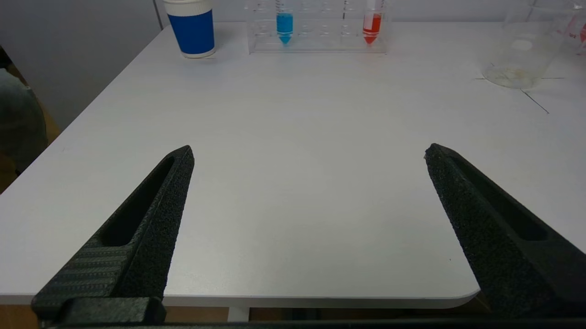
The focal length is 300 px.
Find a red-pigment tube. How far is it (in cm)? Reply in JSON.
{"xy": [371, 25], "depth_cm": 50.0}
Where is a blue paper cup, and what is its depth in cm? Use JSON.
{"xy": [192, 27], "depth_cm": 47.5}
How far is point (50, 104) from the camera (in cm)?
87.9
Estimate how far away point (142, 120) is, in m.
0.373
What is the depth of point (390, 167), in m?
0.305
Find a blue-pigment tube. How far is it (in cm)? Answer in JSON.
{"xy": [284, 25], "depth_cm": 50.9}
